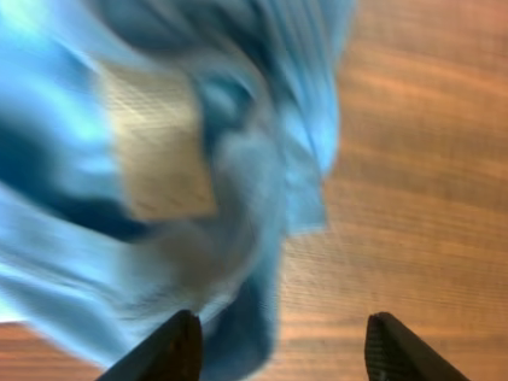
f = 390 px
Question: Would lining up on the small white tag near x=153, y=112 mean heading right? Answer yes or no.
Answer: no

Question: Can you see if the cloth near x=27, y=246 is left of the fingertips? Answer yes or no.
Answer: yes

Question: vertical distance from gripper axis to the small white tag near x=153, y=112 (gripper frame) in centimetres? A rough figure will do. Leave out the unit. Positive means up.
Answer: 3

Question: Along the gripper's forward direction, how far do the fingertips have left to the small white tag near x=153, y=112 in centimetres? A rough figure will do. Leave out the unit.
Answer: 8

